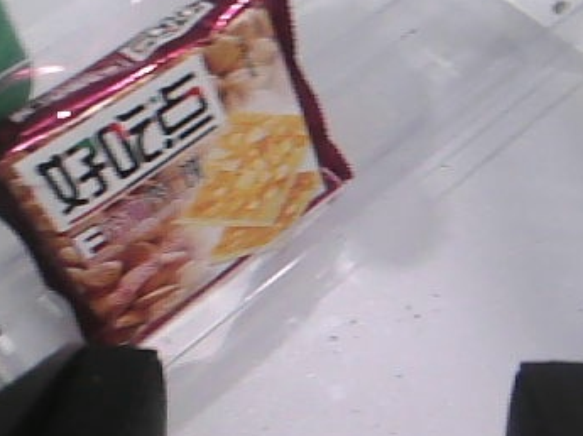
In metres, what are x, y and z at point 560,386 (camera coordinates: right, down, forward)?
(0.034, 0.021, 0.103)

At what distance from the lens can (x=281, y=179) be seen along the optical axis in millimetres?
385

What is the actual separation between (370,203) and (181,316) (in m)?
0.116

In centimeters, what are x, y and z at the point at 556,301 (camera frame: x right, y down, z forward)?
(12.7, 4.0, 39.0)

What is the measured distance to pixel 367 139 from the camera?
0.454 meters

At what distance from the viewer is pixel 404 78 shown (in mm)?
476

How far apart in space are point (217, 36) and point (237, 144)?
49 mm

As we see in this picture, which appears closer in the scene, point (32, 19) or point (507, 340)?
point (507, 340)

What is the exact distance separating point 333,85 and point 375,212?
0.298 ft

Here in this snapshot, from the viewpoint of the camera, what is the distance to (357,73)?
482 mm

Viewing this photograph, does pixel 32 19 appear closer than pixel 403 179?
No

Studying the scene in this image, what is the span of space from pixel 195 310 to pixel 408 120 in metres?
0.159

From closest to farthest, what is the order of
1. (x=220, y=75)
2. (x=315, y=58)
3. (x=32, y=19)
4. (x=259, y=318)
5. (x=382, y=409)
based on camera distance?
(x=220, y=75)
(x=382, y=409)
(x=259, y=318)
(x=315, y=58)
(x=32, y=19)

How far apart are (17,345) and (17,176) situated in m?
0.126

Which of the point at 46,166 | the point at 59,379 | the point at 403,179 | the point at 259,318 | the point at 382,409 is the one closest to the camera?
the point at 59,379

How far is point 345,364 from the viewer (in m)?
0.383

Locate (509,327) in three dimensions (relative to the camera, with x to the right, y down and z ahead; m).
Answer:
(0.103, 0.051, 0.385)

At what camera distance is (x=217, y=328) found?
0.399m

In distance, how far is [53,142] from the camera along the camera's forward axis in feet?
1.016

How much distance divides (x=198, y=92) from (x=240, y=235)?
0.253ft

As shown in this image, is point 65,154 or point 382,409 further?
point 382,409

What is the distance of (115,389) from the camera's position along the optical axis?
0.348 ft

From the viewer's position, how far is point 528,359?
1.233 feet
